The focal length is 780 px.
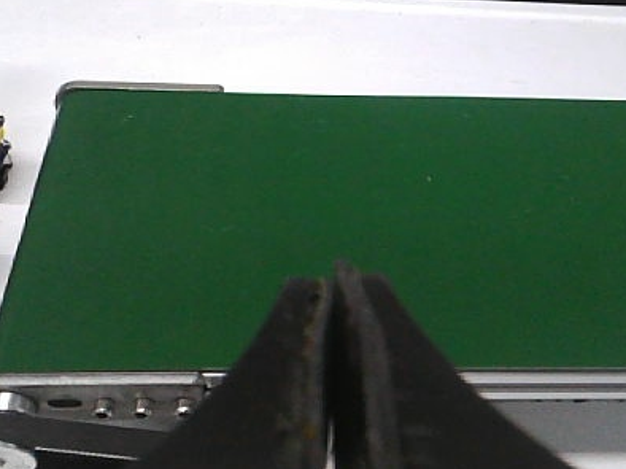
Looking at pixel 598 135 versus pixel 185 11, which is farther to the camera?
pixel 185 11

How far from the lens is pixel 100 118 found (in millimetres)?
359

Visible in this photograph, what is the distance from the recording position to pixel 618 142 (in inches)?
14.59

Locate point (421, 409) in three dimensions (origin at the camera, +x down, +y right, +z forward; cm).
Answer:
(1.7, 1.0, 7.7)

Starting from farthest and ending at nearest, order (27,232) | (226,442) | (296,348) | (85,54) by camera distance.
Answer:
(85,54)
(27,232)
(296,348)
(226,442)

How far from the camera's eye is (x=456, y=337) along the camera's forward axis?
0.985 feet

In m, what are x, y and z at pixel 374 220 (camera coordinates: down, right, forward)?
(-0.006, 0.026, 0.333)

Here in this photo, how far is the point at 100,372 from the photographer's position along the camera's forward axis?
11.11 inches

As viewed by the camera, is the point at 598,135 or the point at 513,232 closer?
the point at 513,232

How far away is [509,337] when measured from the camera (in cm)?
30.1

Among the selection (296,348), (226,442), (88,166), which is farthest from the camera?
(88,166)

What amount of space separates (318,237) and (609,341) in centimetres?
12.0

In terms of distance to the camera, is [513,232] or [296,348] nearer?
[296,348]

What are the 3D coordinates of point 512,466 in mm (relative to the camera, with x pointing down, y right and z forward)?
(19, 17, 68)

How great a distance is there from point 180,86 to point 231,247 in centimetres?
10.0

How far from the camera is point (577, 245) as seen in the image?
1.084 feet

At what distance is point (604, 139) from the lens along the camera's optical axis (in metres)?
0.37

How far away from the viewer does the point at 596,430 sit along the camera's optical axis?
1.165 feet

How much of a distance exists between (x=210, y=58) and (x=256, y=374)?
1.409 ft

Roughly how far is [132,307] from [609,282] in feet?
0.62

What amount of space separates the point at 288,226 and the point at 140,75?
202 mm

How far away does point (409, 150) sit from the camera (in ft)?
1.18

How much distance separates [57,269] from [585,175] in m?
0.23
